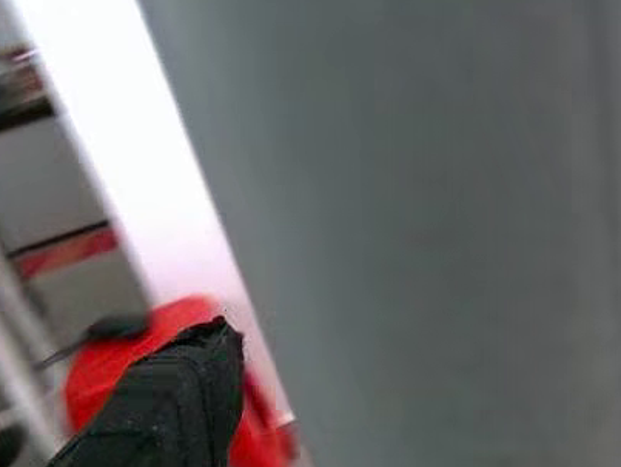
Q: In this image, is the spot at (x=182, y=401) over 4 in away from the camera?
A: No.
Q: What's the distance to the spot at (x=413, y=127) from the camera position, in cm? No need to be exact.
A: 4 cm.
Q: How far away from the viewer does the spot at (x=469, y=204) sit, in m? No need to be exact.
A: 0.04 m.
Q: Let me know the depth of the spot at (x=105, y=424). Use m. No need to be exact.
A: 0.07 m.
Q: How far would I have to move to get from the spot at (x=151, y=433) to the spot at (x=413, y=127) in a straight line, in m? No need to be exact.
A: 0.05 m.
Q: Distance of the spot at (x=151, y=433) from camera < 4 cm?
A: No.
